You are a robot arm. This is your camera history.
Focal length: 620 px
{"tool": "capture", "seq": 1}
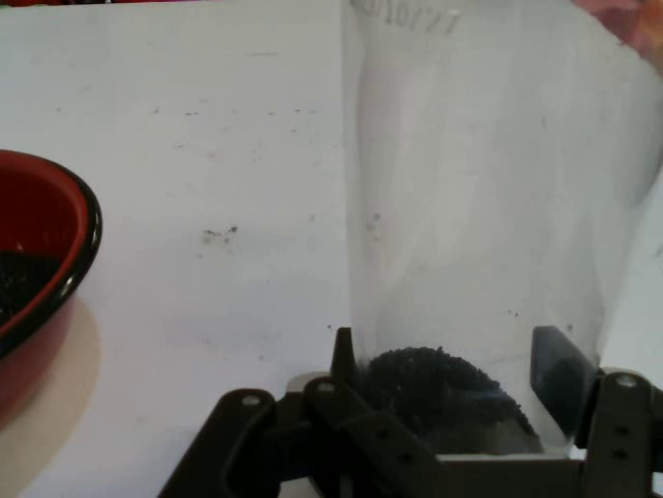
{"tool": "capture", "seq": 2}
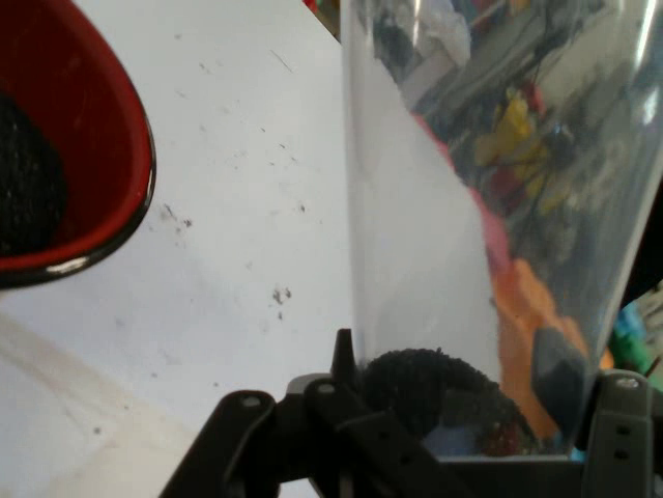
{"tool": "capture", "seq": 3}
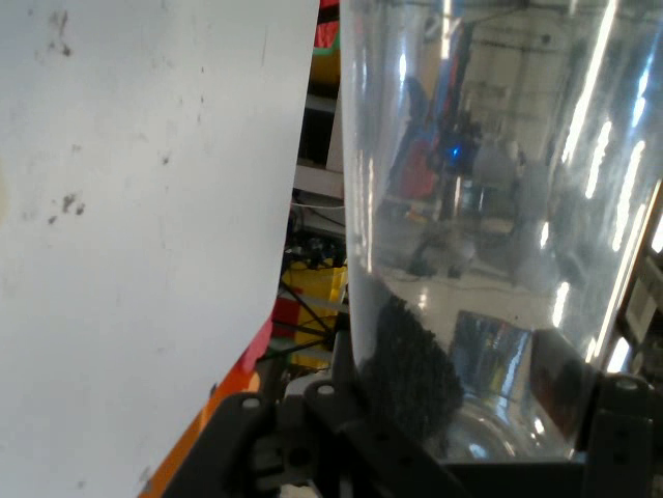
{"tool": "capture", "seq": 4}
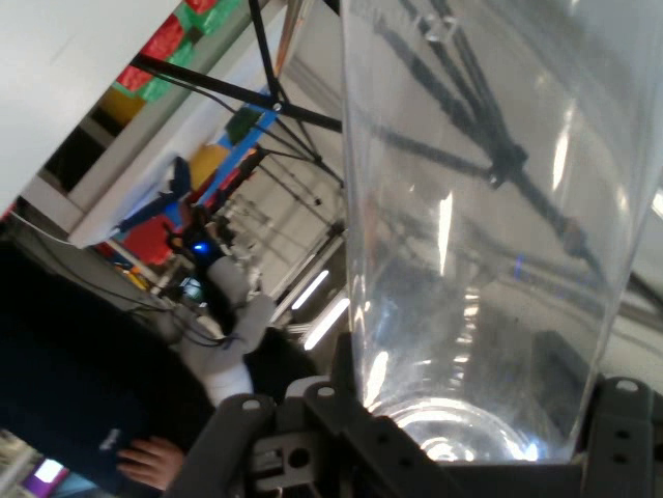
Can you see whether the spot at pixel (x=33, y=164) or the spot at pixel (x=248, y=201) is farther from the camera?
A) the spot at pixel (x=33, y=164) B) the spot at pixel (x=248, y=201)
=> B
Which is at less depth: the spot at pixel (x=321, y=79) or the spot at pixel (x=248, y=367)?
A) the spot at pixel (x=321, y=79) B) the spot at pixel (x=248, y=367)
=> B
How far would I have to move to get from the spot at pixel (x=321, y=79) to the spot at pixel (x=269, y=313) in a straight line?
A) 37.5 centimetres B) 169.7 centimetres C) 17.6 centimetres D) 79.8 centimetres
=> B
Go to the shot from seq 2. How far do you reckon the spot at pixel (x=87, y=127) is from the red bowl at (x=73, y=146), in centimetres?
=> 0.9 centimetres
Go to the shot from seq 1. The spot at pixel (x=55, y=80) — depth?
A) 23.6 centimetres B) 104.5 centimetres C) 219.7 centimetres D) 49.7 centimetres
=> D
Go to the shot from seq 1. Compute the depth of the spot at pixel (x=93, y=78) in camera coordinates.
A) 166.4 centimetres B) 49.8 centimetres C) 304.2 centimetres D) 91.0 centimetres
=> B
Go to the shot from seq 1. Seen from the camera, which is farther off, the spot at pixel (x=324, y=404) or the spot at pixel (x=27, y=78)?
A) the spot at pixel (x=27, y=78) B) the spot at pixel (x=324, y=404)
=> A
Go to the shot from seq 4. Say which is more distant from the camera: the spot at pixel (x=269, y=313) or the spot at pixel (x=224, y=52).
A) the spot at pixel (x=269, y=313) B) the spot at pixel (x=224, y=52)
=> A
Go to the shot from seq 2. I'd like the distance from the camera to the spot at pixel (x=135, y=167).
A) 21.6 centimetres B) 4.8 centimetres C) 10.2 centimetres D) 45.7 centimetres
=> A
